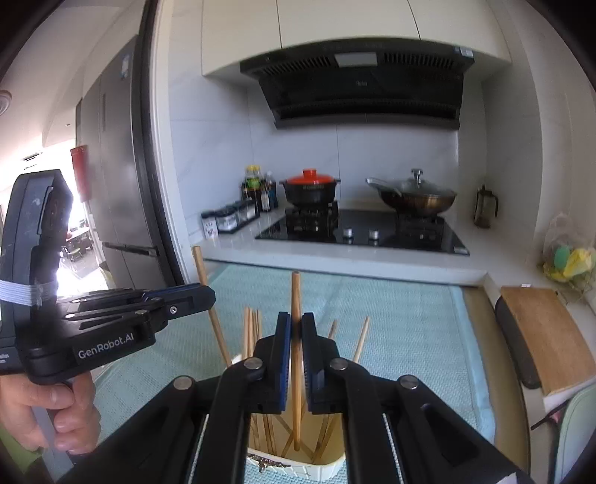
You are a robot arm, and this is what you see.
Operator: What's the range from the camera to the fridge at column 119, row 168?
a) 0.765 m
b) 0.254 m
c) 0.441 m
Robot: a
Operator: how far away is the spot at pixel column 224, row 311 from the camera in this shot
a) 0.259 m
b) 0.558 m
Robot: b
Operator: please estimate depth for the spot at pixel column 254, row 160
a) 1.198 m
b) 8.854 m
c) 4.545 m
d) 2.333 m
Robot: a
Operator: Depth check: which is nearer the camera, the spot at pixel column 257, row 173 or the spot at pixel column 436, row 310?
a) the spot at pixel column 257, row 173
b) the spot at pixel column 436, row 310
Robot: b
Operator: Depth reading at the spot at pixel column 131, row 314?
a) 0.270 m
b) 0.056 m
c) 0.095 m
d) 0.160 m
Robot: c
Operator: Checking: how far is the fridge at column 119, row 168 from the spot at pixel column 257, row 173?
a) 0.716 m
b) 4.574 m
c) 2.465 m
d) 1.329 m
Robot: a
